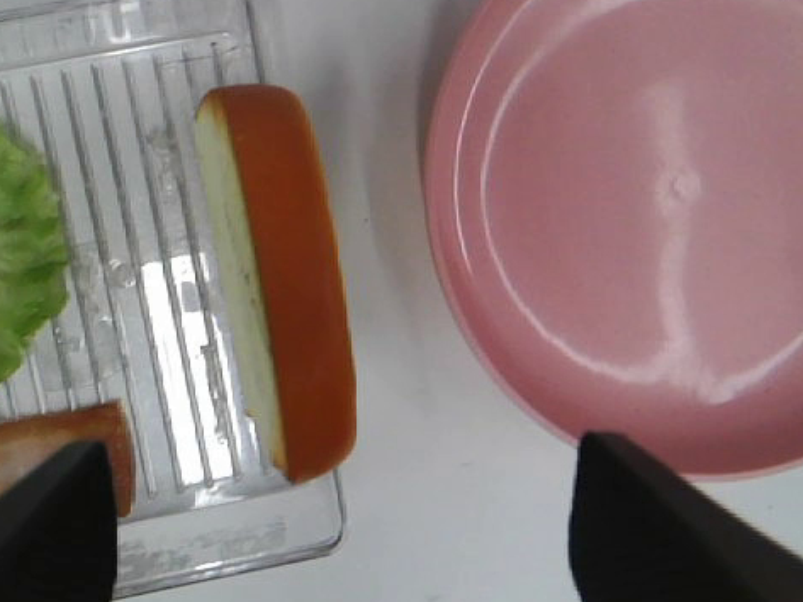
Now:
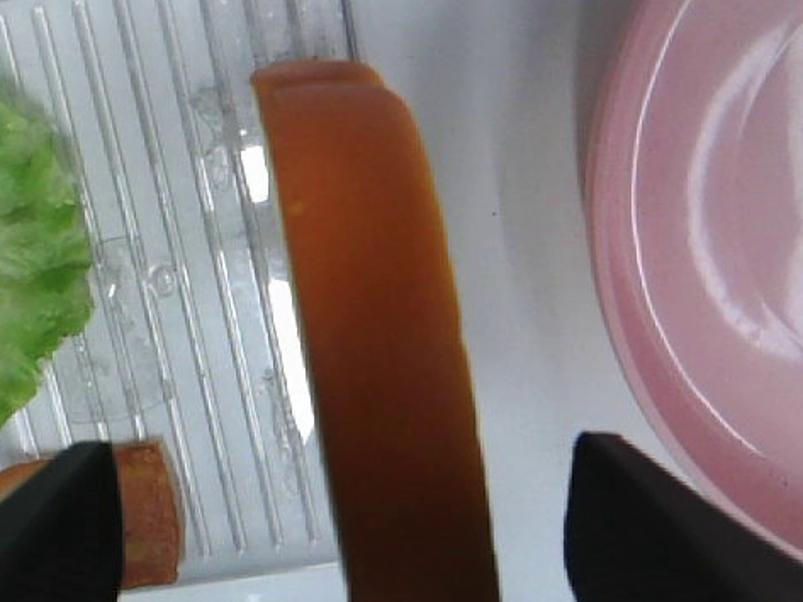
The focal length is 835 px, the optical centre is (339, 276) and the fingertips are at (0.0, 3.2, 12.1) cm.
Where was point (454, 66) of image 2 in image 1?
[334, 117]
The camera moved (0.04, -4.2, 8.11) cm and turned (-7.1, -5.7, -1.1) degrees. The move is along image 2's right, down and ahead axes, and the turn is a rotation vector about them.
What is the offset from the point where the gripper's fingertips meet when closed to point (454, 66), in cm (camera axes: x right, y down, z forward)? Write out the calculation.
Match in image 1: (334, 117)
Lens distortion: small
Without the rotation = (334, 117) rotated by (7.1, 5.7, 1.1) degrees = (423, 6)
Shift in y = 6 - 66 = -60 px
Pixels from centre = 6 - 276 = -270 px
Depth = (focal length * move down - pixels from centre * move ahead) / shift = (835 * (-4.2) - (-270) * 8.11) / (-60) = (-3507 - (-2189.7)) / (-60) = -1317.3 / (-60) = 22.0 cm
Right of the camera = (x - centre x) * depth / focal length = (454 - 339) * 22.0 / 835 = 3.0 cm
Down from the camera = (y - centre y) * depth / focal length = (66 - 276) * 22.0 / 835 = -5.5 cm
Offset = (right, down, depth) - fingertips = (3.0, -5.5, 22.0) - (0.0, 3.2, 12.1) = (3.0, -8.7, 9.9) cm
If I closed now, would that point be between the fingertips? no
